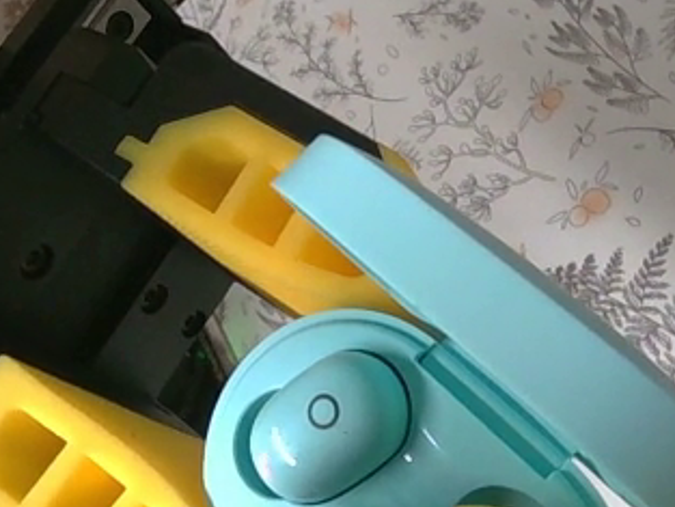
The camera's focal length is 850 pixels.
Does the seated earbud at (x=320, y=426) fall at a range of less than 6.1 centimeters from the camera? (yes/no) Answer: No
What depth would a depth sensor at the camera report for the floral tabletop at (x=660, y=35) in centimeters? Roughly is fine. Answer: 38 centimeters
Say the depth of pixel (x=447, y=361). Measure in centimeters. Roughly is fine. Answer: 10 centimeters
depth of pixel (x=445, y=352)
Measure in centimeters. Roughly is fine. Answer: 11 centimeters
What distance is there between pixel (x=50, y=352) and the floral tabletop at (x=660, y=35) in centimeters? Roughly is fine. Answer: 32 centimeters
